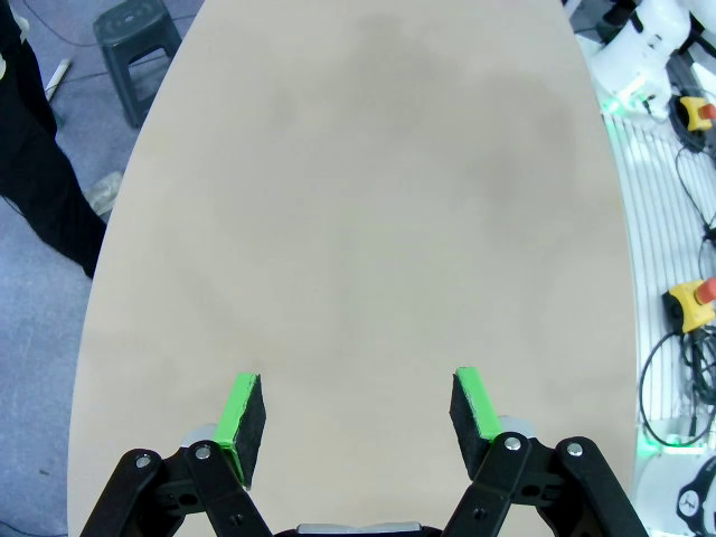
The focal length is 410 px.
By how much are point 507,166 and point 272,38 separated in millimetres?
340

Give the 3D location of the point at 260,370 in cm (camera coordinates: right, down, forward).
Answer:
(-8.6, 8.4, 34.9)

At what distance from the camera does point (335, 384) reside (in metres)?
0.352

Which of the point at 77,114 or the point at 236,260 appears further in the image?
the point at 77,114

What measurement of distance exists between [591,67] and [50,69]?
7.539 ft

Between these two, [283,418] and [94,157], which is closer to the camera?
[283,418]

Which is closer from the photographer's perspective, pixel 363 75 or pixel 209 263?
pixel 209 263

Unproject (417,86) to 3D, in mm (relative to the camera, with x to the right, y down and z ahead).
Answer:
(75, -232, 456)

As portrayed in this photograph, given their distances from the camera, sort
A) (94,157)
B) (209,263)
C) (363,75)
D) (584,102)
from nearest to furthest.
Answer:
(209,263) < (363,75) < (584,102) < (94,157)

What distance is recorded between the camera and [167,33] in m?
1.119

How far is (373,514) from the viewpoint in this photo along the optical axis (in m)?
0.321

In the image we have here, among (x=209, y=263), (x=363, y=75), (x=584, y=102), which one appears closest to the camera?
(x=209, y=263)

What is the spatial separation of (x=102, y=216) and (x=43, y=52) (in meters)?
1.316

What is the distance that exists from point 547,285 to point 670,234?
1.513 ft

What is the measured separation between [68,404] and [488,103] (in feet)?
4.816

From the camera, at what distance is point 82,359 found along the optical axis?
33.1cm

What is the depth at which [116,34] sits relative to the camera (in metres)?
1.023

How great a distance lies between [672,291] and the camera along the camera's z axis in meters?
0.541

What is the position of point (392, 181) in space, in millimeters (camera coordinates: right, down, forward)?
(37, -98, 413)

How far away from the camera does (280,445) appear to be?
331mm

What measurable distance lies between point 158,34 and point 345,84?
1.108m

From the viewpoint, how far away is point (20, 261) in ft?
3.955

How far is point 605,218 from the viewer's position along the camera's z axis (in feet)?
1.414
